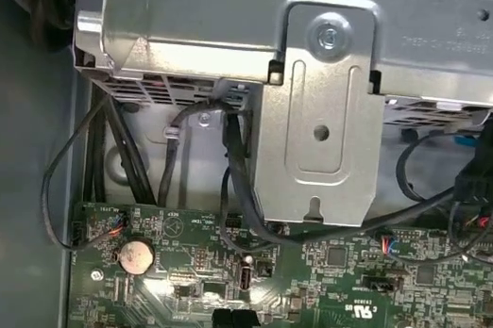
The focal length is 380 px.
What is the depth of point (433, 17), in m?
0.146
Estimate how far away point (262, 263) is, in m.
0.232
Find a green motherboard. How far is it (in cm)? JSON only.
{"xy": [336, 295], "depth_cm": 23.7}
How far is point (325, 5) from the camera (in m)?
0.145
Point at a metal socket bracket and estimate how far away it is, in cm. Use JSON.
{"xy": [317, 134], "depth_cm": 14.8}
